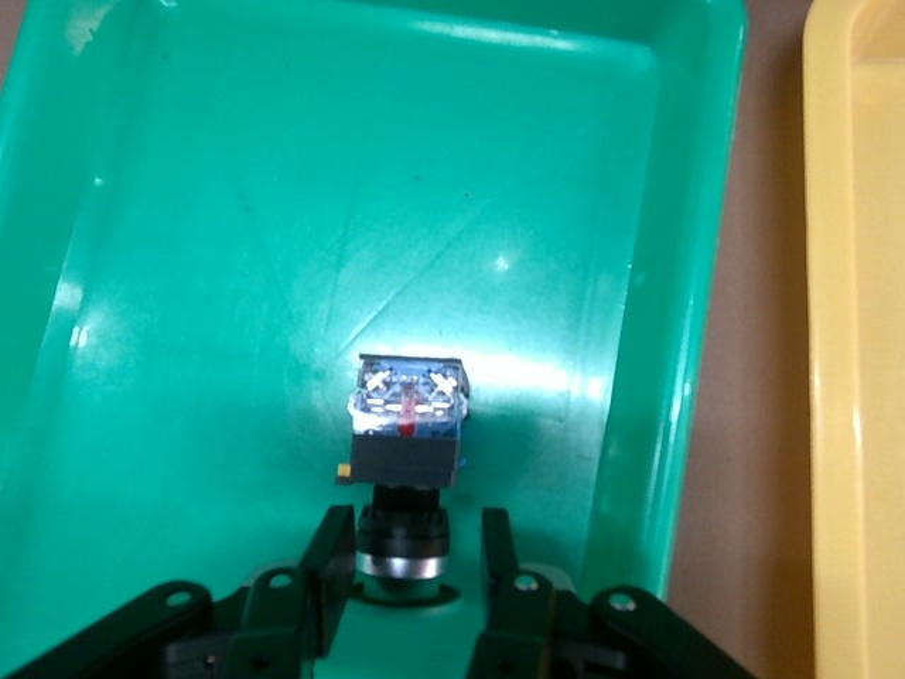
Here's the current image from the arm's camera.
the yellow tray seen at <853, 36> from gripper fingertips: 22.0 centimeters
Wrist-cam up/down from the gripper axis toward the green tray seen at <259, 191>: up
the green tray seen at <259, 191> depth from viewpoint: 20.9 centimeters
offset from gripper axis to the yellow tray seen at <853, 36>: 14.6 centimeters right, 16.0 centimeters up
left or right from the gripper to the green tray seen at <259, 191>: left
